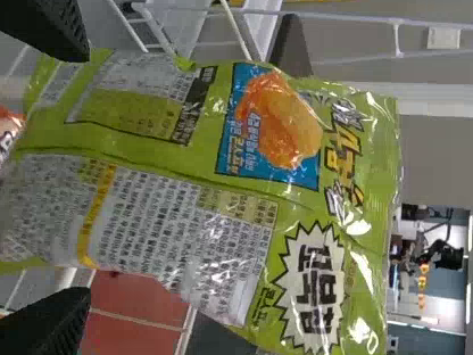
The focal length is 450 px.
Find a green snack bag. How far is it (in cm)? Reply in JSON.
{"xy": [160, 187], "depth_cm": 19.5}
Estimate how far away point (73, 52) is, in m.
0.15
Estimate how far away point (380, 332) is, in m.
0.20
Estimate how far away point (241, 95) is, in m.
0.22
